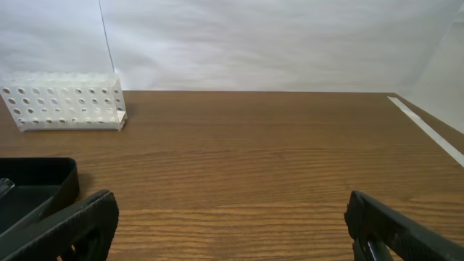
Is the white perforated plastic test-tube rack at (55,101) on the gripper's right or left side?
A. right
B. left
B

Ignoring left-right and up-down, how far ahead of the fingers along the approach axis is the white perforated plastic test-tube rack?
A. 18.4cm
B. 28.4cm
B

